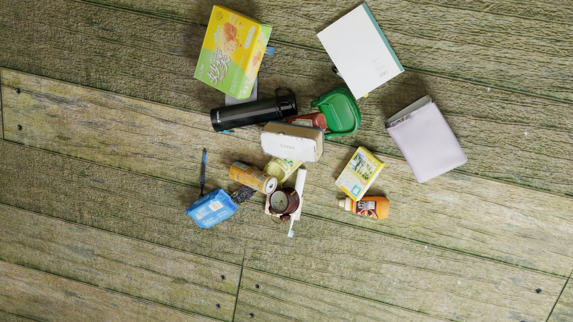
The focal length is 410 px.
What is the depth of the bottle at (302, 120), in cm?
116.5
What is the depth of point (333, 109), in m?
1.112
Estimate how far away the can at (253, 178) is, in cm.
123.0
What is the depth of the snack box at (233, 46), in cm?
112.0
